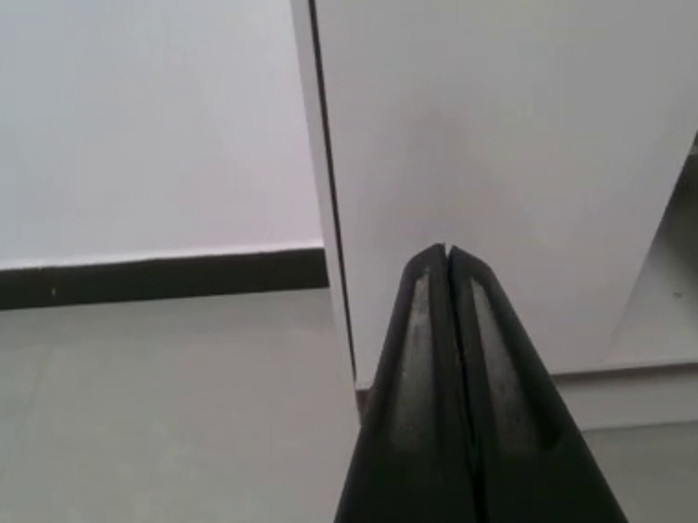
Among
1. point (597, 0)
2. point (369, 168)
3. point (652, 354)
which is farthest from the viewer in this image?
point (652, 354)

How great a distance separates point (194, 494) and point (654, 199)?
0.48 m

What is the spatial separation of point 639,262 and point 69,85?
0.50 meters

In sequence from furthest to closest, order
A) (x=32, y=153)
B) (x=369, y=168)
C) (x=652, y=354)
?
1. (x=32, y=153)
2. (x=652, y=354)
3. (x=369, y=168)

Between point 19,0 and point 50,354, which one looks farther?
point 50,354

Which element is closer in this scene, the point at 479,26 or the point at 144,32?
the point at 479,26

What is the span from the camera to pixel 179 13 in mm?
517

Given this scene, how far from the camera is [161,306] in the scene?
0.72 metres

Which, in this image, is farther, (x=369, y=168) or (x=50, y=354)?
(x=50, y=354)

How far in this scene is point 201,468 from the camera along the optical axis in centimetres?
59.2

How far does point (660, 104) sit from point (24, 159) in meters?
0.56

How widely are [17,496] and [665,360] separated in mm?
619

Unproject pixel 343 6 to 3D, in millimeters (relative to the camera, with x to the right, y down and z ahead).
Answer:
(-2, -115, 278)

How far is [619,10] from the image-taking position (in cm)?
28.2

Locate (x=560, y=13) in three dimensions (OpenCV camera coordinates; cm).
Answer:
(10.0, -11.8, 28.3)

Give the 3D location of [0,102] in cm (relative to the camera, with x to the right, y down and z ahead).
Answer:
(-31.2, -14.2, 56.7)

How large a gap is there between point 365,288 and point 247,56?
0.843ft

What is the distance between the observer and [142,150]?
23.68 inches

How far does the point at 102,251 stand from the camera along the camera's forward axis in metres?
0.68

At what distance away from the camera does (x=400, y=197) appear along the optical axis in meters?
0.36

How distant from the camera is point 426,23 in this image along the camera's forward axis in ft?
0.93

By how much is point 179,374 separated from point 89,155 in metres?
0.24

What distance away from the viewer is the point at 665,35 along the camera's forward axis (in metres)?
0.29
